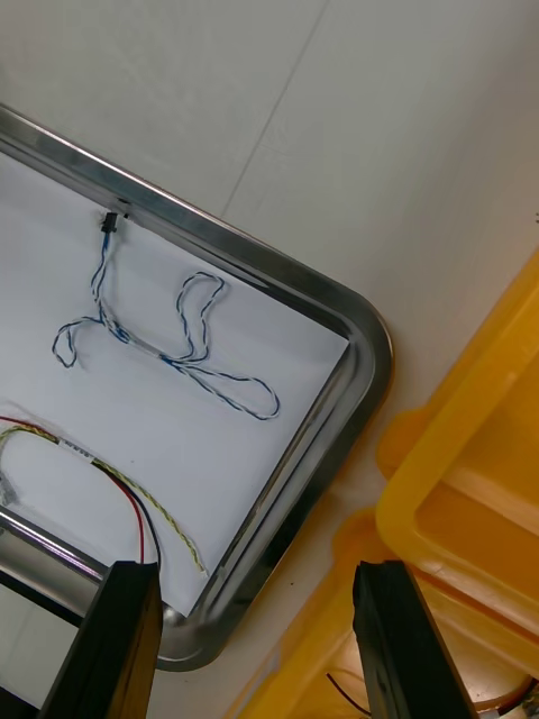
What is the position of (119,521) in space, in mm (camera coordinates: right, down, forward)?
(-90, 105, 285)

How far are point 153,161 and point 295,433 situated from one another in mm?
167

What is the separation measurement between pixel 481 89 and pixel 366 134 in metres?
0.055

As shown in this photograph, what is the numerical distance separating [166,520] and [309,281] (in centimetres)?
17.6

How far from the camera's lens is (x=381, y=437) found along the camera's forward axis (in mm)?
250

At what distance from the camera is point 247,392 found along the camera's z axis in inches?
9.92

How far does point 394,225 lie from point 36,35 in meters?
0.210

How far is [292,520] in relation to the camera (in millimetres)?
232

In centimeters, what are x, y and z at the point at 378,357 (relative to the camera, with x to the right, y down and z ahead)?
(5.6, -0.1, 20.8)

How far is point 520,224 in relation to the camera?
216mm

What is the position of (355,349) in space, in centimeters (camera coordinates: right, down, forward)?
(4.9, -0.5, 22.9)

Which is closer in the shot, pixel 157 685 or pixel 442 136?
pixel 442 136

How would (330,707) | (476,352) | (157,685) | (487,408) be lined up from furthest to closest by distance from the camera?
(157,685), (330,707), (476,352), (487,408)

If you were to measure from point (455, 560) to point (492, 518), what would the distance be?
6.9cm

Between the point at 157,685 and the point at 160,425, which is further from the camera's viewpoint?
the point at 157,685

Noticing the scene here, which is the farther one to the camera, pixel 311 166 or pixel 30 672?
pixel 30 672

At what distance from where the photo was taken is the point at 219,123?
0.740 ft

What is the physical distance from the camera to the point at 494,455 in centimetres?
24.1

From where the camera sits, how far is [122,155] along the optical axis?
235 millimetres

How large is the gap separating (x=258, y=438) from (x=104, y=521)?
120 millimetres

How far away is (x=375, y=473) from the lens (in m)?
0.255

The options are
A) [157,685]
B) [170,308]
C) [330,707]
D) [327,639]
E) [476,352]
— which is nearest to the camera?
[327,639]

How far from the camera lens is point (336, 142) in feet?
0.720
